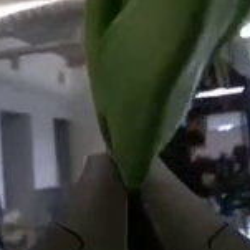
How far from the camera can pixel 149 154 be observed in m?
0.105

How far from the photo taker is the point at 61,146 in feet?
17.513

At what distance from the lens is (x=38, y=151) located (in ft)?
17.353

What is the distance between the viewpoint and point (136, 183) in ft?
0.305

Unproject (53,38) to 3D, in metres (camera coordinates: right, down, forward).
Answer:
(-0.729, -0.871, 5.353)

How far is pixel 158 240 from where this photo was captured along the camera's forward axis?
3.02 inches

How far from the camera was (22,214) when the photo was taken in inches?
202.07

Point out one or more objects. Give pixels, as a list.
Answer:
- green stem (134, 33)

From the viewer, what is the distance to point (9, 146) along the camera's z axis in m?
5.246

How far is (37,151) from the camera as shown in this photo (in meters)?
5.287

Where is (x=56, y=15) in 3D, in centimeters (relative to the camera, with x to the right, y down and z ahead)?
(-63.7, -101.3, 489.8)
